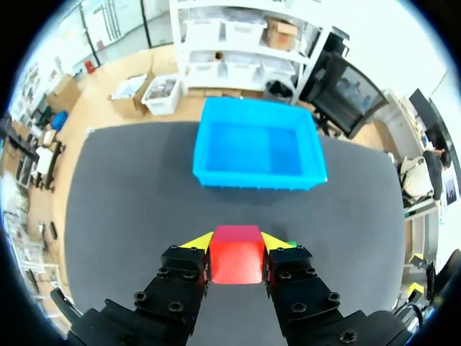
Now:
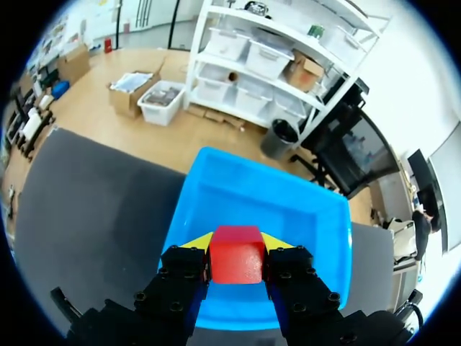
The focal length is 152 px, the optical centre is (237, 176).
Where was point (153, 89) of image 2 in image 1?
[152, 86]
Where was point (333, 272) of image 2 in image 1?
[312, 160]
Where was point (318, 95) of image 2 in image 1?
[301, 51]
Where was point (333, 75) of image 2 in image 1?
[310, 30]
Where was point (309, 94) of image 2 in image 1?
[292, 52]
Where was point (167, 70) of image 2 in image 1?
[158, 66]
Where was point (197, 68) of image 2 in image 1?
[185, 56]
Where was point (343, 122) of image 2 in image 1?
[327, 69]
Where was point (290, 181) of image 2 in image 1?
[259, 104]
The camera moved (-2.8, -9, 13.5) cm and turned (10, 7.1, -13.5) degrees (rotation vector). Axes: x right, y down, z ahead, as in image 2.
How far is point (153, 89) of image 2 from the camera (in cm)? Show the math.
In image 1: (152, 86)
Lens distortion: too large to triangulate
Depth ≈ 102.1 cm
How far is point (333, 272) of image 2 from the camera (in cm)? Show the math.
In image 1: (312, 160)
Lens distortion: too large to triangulate
Depth ≈ 15.5 cm
